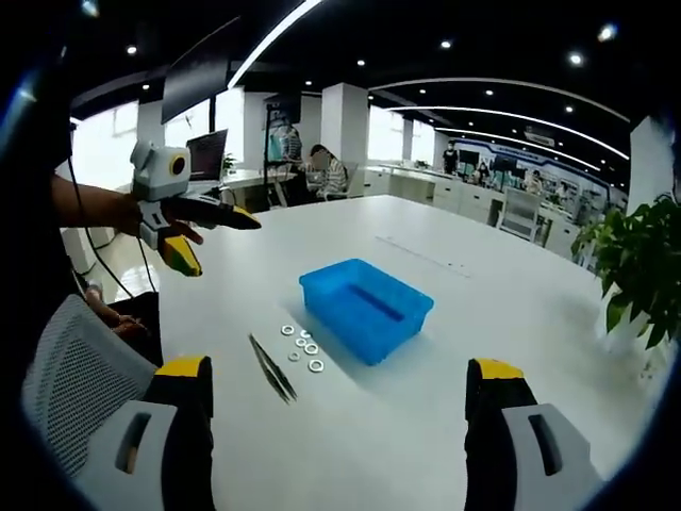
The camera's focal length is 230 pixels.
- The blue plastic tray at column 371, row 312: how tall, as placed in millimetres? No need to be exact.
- 56 mm.
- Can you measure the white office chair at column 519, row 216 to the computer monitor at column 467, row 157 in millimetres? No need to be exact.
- 2734 mm.
